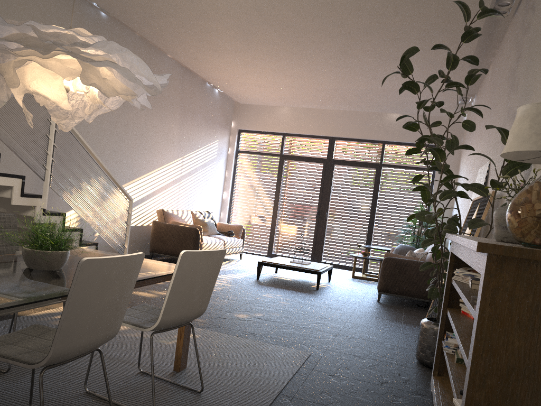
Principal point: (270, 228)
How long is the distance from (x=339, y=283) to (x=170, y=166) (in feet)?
12.3

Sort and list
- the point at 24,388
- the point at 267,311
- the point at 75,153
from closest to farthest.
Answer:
the point at 24,388 < the point at 75,153 < the point at 267,311

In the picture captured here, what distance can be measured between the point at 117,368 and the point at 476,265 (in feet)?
7.59

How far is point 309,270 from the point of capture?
7.28 metres

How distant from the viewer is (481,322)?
71.7 inches

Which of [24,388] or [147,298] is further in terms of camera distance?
[147,298]

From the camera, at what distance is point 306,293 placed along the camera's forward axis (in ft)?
22.5

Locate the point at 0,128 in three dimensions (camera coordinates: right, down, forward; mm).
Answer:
(-2321, -865, 4026)

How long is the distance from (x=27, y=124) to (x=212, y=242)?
434 cm

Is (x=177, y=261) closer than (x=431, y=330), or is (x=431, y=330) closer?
(x=177, y=261)

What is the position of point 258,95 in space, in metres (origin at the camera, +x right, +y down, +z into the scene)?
(-0.26, -2.75, 9.68)

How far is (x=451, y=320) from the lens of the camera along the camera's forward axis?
309cm

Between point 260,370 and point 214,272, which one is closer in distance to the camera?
point 214,272

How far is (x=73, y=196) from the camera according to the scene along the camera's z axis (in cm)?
498

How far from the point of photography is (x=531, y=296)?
177 cm

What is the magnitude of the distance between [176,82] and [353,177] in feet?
14.2

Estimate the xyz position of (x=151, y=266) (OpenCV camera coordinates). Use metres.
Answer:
(-0.78, 0.24, 3.06)

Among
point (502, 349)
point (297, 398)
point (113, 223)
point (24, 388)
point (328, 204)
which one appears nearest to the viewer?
point (502, 349)

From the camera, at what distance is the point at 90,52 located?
2.58 m

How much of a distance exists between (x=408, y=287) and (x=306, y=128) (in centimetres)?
509

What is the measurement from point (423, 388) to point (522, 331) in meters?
1.89

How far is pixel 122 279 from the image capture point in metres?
2.05

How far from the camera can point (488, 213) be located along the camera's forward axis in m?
4.81
